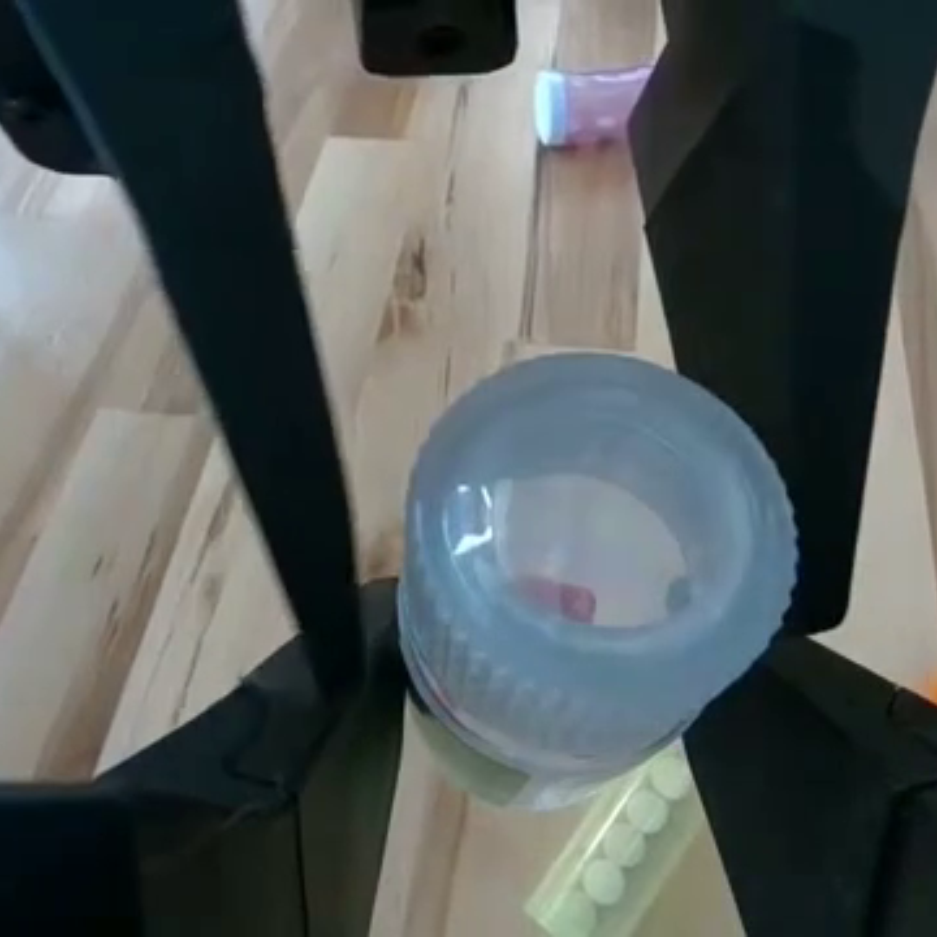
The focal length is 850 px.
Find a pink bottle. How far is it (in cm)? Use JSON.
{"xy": [584, 100], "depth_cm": 32.1}
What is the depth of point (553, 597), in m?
0.076
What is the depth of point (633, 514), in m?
0.078
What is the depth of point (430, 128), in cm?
34.7
